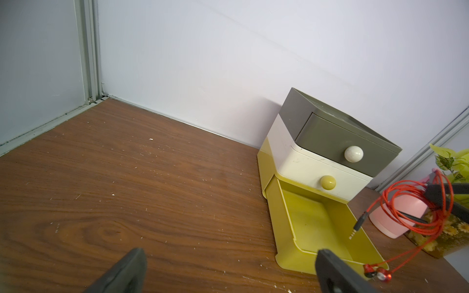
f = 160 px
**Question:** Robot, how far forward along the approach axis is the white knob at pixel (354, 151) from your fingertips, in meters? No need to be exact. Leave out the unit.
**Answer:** 0.21

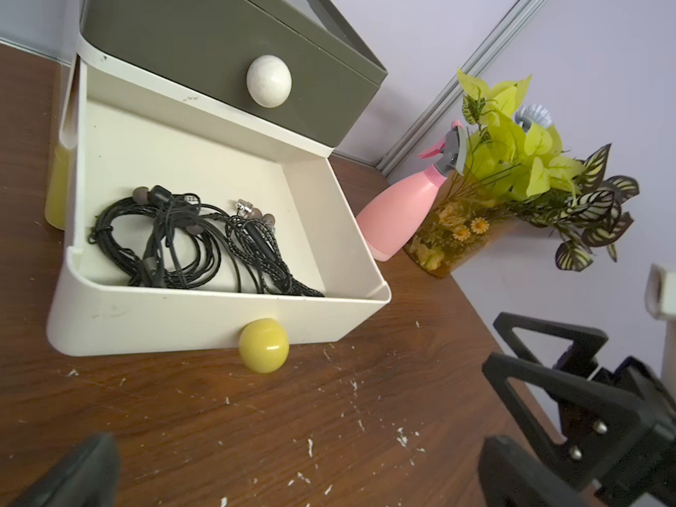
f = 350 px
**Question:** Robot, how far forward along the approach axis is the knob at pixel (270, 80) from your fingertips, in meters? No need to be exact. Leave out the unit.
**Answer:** 0.18

